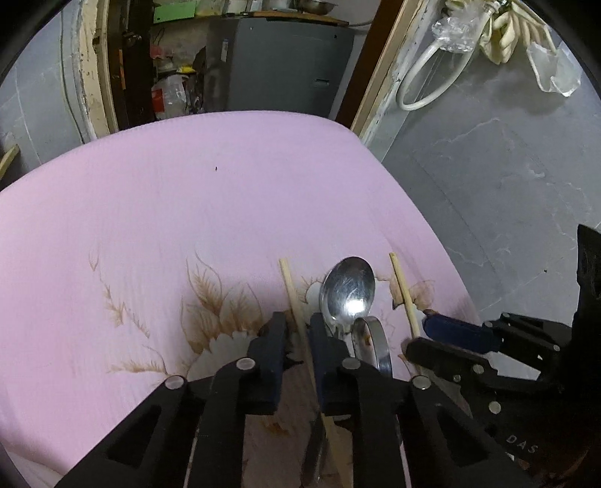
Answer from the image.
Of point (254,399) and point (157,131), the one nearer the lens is point (254,399).
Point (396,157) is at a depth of 67.5 centimeters.
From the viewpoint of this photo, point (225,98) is 69.3 centimeters away.
